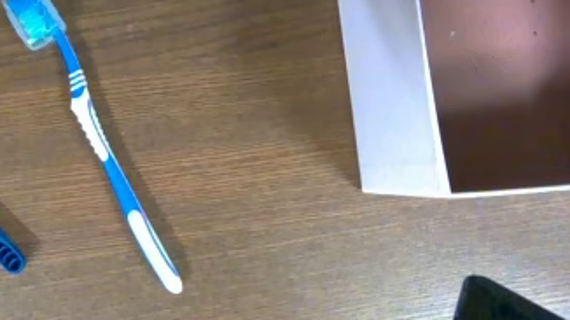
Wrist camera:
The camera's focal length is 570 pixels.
[request] Quick one: depth of the blue-white toothbrush at (90, 135)?
Options: 0.29 meters | 0.07 meters | 0.14 meters
[reply] 0.29 meters
[request] Less than 0.16 meters from the camera: is that where point (194, 125) is?
Options: Yes | No
[reply] No
[request] From where this photo was taken, how far away is point (63, 305)?
Options: 0.14 meters | 0.30 meters
[reply] 0.30 meters
[request] Find the real distance, not the image one, between the blue-white toothbrush at (90, 135) and point (523, 166).
Options: 0.12 meters | 1.04 meters | 0.25 meters | 0.51 meters
[reply] 0.25 meters
[request] Where along the depth axis is point (434, 32), counting from the camera?
Options: 1.17 meters | 0.35 meters | 0.19 meters | 0.64 meters
[reply] 0.35 meters
